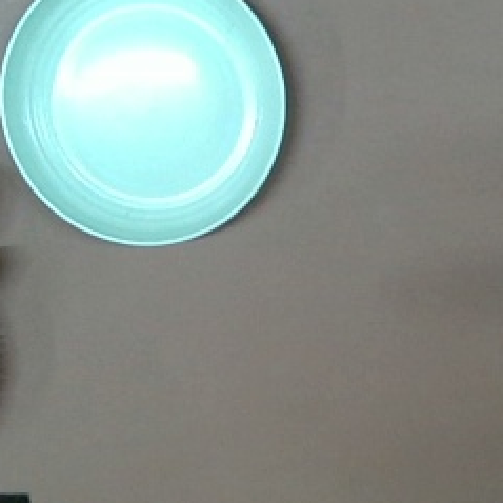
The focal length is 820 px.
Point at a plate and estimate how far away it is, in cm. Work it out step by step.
Position in the image: (142, 85)
Opposite edges: (1, 101), (285, 101)
Size in the image = 285 - 1 = 284 px
Physical size ~ 19.7 cm
Depth = focal length * physical size / size in the image = 820 * 19.7 / 284 = 56.9 cm
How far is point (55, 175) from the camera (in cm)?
58.2
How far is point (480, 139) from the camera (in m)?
0.59
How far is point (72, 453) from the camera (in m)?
0.64
